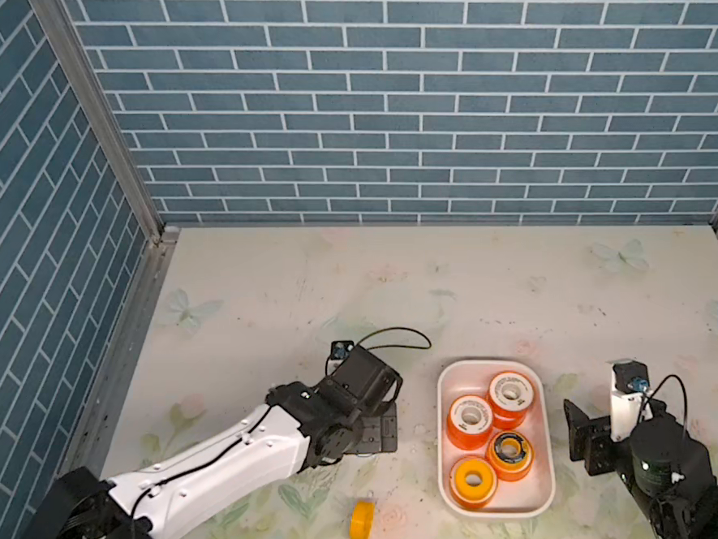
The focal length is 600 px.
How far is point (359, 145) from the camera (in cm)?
112.3
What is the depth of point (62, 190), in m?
0.952
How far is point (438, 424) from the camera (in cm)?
88.9
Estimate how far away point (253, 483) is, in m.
0.545
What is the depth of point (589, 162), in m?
1.156
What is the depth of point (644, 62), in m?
0.996
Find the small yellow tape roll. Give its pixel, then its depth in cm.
(361, 524), 81.0 cm
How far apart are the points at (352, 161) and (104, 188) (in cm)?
45.4
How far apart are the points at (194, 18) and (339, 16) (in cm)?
22.7
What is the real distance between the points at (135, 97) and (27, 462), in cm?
61.3
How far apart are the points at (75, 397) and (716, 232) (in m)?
1.259
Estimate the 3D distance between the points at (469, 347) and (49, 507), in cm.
71.3
